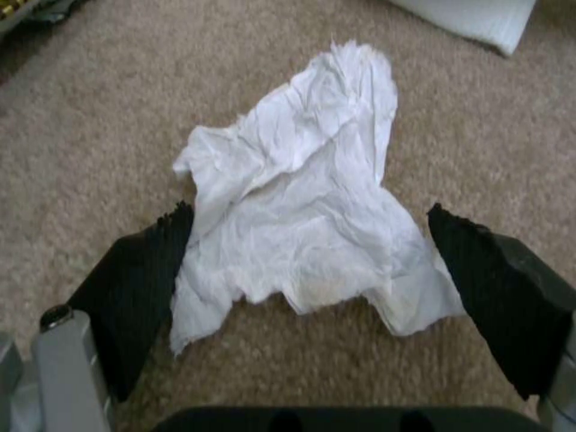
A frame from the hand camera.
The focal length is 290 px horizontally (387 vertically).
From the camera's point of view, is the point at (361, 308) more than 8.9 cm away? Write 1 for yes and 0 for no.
1
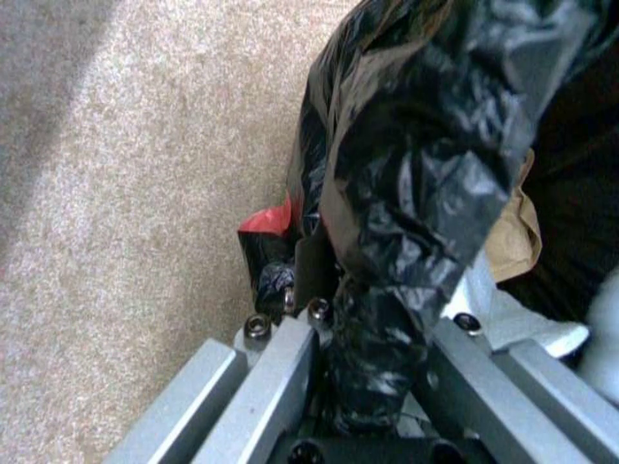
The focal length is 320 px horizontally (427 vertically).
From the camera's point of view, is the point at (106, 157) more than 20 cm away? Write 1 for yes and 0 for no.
1
